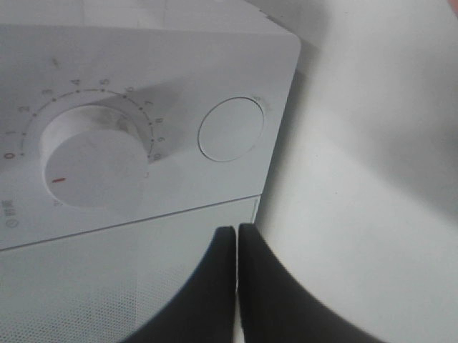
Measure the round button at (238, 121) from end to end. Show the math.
Actual size: about 3.5 cm
Opposite edges: (205, 155), (257, 103)
Size in the image = sqrt((257 - 205)^2 + (155 - 103)^2) = 74 px
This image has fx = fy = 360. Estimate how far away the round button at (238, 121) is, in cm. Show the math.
Distance from the camera = focal length * actual size / size in the image = 360 * 3.5 / 74 = 17.0 cm
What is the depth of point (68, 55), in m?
0.12
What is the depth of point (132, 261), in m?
0.19
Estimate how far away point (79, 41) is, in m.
0.12
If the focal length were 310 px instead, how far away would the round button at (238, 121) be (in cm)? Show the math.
Distance from the camera = focal length * actual size / size in the image = 310 * 3.5 / 74 = 14.7 cm
